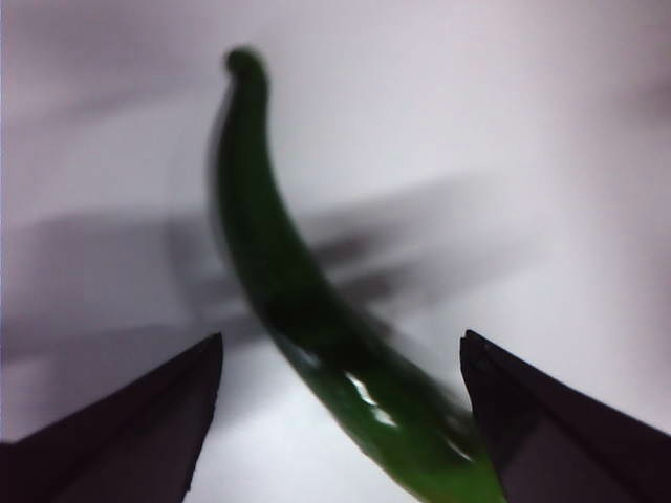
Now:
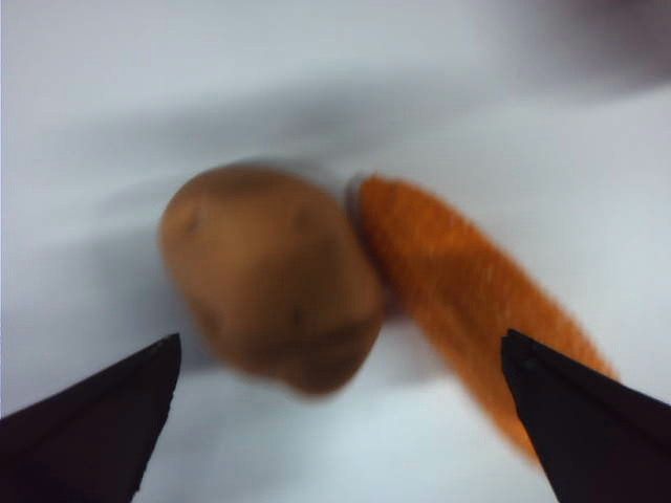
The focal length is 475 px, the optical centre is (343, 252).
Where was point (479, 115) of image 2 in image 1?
out of view
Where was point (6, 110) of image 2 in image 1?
out of view
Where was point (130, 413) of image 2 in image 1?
on the gripper
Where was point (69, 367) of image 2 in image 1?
out of view
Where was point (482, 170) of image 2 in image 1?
out of view
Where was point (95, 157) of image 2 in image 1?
out of view
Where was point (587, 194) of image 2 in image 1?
out of view
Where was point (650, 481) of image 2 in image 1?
on the gripper
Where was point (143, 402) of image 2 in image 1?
on the gripper
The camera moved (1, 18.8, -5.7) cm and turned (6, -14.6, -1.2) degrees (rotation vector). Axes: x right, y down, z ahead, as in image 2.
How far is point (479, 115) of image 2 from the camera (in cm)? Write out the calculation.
Same point in image 1: out of view, so can't triangulate
Estimated depth ≈ 21.7 cm
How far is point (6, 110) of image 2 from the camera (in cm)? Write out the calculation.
Same point in image 1: out of view, so can't triangulate
Estimated depth ≈ 20.2 cm
